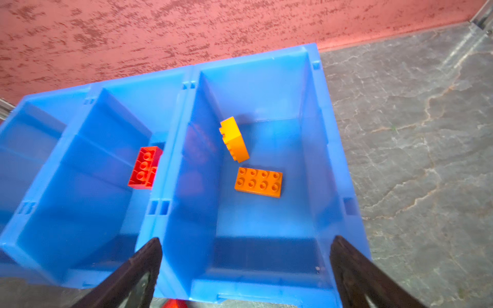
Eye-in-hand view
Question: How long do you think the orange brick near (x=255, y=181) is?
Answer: 61 millimeters.

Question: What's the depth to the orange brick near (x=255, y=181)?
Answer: 238 millimeters.

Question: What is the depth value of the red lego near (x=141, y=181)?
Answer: 273 millimeters.

